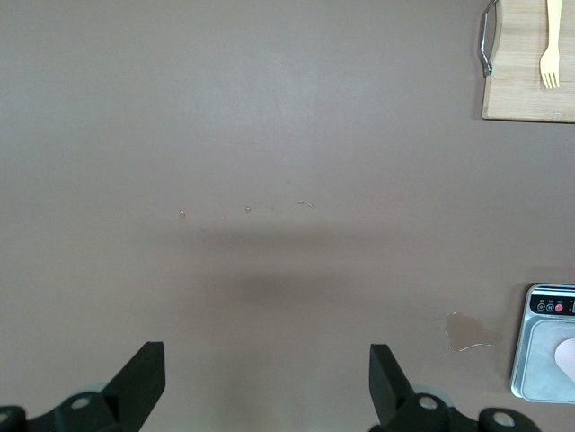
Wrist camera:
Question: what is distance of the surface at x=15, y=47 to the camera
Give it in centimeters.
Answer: about 50.0 cm

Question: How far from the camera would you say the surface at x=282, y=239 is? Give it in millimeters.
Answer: about 553 mm

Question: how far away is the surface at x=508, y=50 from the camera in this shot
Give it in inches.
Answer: about 19.7 in

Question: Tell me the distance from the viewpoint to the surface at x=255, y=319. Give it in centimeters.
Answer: about 57.8 cm

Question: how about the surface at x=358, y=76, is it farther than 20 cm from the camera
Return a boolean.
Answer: true

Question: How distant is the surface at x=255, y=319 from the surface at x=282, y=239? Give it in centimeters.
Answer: about 14.4 cm

